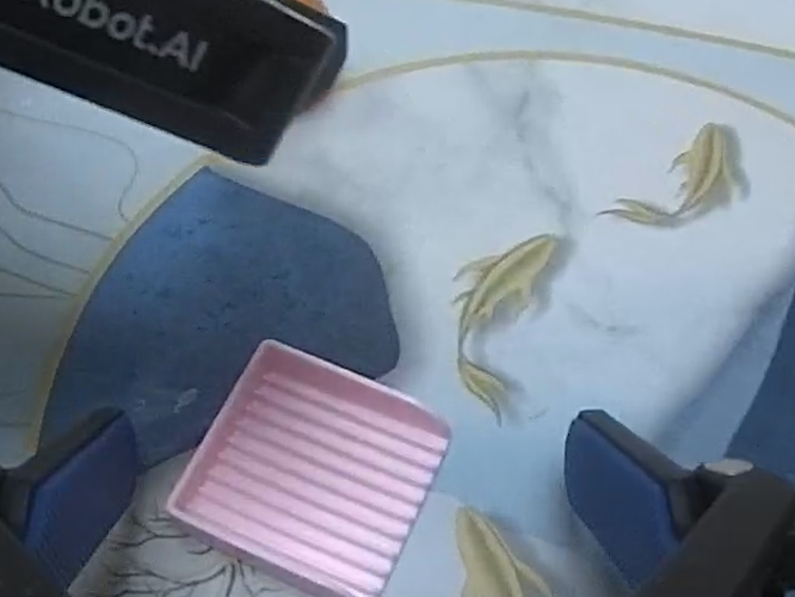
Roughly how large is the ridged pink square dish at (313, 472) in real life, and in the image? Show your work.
True span ~ 4.4 cm
Edges: (214, 422), (413, 521)
Span in pixels = sqrt((413 - 214)**2 + (521 - 422)**2) = 222 px
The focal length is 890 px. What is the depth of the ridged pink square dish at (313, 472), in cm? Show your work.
Distance from the camera = focal length * true span / span in pixels = 890 * 4.4 / 222 = 17.6 cm
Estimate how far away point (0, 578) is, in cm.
6.8
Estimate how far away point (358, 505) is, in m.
0.17
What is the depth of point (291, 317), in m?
0.20
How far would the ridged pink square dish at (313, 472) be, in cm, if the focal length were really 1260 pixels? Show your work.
Distance from the camera = focal length * true span / span in pixels = 1260 * 4.4 / 222 = 25.0 cm
